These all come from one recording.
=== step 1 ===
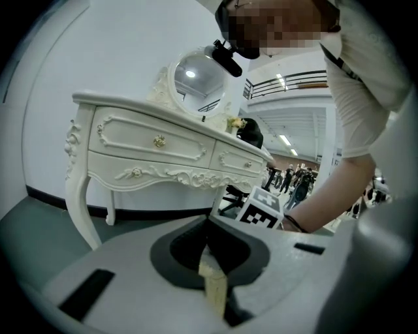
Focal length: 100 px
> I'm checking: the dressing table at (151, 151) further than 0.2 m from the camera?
yes
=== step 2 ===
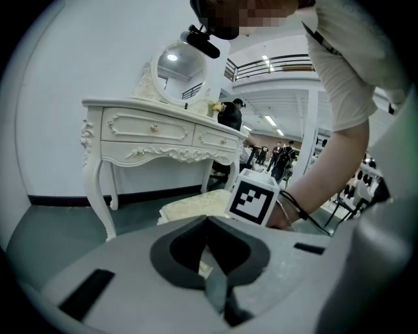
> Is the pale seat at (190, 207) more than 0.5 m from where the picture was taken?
no
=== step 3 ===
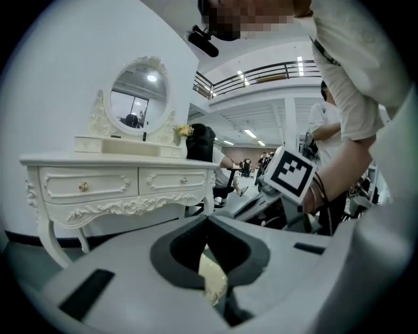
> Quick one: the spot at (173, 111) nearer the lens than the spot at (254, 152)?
yes
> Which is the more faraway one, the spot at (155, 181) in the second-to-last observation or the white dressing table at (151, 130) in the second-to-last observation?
spot at (155, 181) in the second-to-last observation
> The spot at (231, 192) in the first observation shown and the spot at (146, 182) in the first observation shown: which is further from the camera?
spot at (231, 192) in the first observation shown
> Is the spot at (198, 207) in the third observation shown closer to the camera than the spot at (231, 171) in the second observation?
no
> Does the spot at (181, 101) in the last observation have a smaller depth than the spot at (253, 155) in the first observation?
no
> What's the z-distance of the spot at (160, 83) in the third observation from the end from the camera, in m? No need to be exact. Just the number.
0.50
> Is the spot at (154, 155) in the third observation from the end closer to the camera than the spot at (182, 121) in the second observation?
yes
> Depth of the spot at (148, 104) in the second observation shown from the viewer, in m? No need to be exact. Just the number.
0.29
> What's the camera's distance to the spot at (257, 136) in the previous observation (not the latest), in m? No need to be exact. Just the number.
5.80
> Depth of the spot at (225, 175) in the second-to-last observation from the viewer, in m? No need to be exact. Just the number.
1.50
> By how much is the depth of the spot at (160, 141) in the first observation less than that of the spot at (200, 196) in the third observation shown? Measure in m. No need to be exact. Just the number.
0.36
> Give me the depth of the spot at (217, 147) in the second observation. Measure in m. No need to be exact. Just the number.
0.62
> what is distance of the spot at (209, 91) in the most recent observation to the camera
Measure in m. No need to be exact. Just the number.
3.31
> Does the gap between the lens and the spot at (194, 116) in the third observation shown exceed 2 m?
yes
